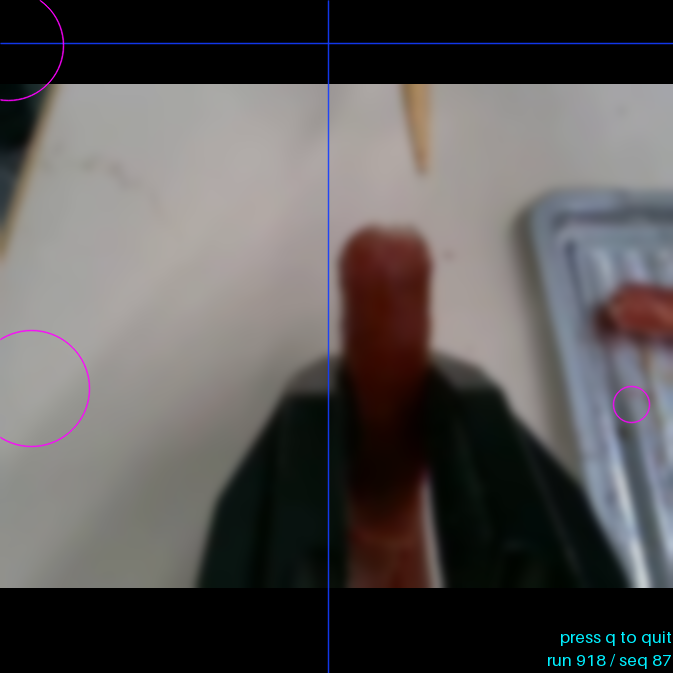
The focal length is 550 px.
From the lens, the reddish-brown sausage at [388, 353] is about 8 centimeters away.
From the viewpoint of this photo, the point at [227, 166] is 21 centimeters away.
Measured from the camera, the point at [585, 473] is 17 centimeters away.
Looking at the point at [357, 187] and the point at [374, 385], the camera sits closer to the point at [374, 385].
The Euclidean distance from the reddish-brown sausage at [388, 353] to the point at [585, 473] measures 12 centimeters.
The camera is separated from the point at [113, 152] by 21 centimeters.
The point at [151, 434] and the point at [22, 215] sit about 9 centimeters from each other.
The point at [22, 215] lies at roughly 19 centimeters from the camera.
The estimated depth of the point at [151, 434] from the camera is 17 centimeters.
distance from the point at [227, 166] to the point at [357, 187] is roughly 5 centimeters
